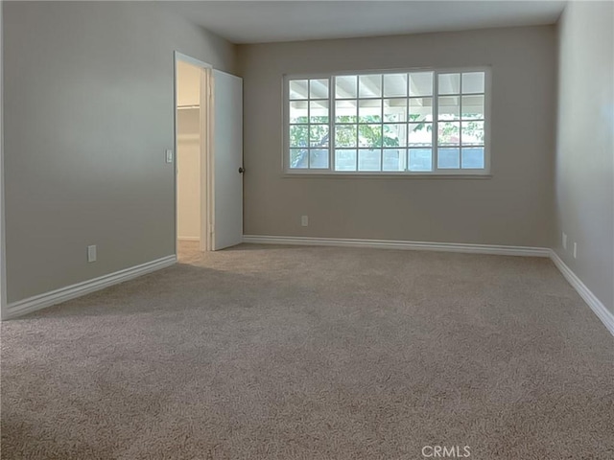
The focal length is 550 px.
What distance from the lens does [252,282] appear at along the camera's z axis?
425 cm

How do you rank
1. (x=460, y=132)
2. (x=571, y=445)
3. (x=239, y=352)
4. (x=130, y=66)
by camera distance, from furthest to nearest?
(x=460, y=132) → (x=130, y=66) → (x=239, y=352) → (x=571, y=445)

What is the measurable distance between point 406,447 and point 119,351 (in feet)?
4.91

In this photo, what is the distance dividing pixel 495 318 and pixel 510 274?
60.4 inches

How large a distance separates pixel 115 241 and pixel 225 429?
9.04ft

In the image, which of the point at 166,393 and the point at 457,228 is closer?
the point at 166,393

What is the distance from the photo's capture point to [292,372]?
92.6 inches

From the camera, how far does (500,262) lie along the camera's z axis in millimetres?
5262

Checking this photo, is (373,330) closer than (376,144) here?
Yes

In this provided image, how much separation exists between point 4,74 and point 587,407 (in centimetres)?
330

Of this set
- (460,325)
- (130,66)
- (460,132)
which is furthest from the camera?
(460,132)

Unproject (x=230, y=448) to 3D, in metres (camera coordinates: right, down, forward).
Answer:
(-0.24, 0.68, 1.71)

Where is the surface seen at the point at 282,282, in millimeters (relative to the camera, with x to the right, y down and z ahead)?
(-188, 401, 4250)

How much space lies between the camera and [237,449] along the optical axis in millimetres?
1705

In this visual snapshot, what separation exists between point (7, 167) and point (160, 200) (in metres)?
1.79

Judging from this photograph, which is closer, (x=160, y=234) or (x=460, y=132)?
(x=160, y=234)

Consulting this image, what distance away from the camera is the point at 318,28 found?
561 centimetres

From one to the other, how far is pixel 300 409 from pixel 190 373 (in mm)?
586

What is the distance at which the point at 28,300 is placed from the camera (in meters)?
3.35

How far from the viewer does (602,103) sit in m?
3.40

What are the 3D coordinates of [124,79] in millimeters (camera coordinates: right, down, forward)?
(-1416, -1170, 4289)

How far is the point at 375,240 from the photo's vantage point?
6180mm

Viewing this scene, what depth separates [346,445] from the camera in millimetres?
1737
